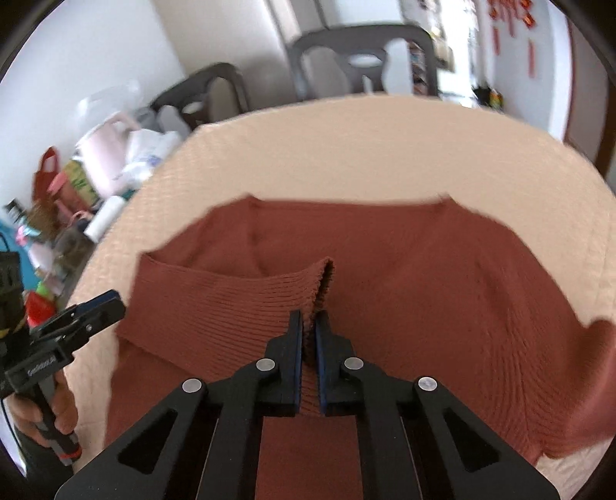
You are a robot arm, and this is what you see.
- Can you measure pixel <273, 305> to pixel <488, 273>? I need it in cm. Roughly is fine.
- About 14 cm
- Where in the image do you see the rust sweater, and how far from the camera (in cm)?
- <443, 307>, 12 cm
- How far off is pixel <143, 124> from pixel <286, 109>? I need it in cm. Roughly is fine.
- About 49 cm
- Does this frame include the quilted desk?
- No
